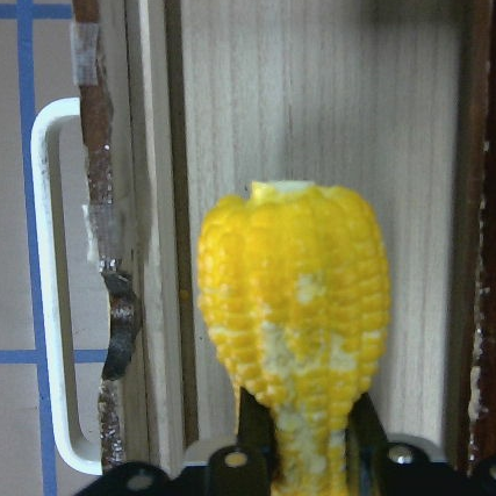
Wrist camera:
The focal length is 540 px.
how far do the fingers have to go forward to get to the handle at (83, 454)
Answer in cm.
Around 7.9 centimeters to go.

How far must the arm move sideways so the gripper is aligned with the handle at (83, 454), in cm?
I'd say 9.4 centimeters to the left.

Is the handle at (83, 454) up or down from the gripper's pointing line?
You'd move down.

